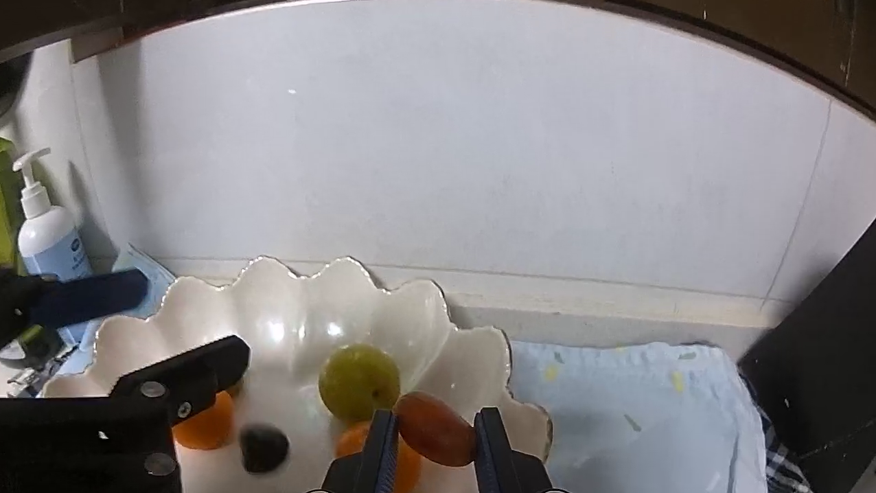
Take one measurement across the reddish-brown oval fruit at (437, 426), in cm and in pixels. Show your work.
Actual size ≈ 1.6 cm
Edge pixels: (417, 452), (452, 409)
Apparent size = √((452 - 417)² + (452 - 409)²) = 55 px
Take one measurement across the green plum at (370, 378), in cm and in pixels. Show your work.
Actual size ≈ 5.0 cm
Edge pixels: (320, 395), (398, 369)
Apparent size = √((398 - 320)² + (395 - 369)²) = 82 px
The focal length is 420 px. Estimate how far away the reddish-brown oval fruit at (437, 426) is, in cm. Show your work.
Distance = focal length · actual size / apparent size = 420 · 1.6 / 55 = 12.2 cm
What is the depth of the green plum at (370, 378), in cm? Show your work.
Distance = focal length · actual size / apparent size = 420 · 5.0 / 82 = 25.6 cm
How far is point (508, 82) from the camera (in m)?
0.222
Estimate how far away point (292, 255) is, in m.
0.306
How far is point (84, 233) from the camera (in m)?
0.303
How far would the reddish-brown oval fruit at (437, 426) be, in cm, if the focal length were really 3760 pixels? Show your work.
Distance = focal length · actual size / apparent size = 3760 · 1.6 / 55 = 109.4 cm
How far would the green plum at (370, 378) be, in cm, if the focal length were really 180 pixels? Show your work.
Distance = focal length · actual size / apparent size = 180 · 5.0 / 82 = 11.0 cm
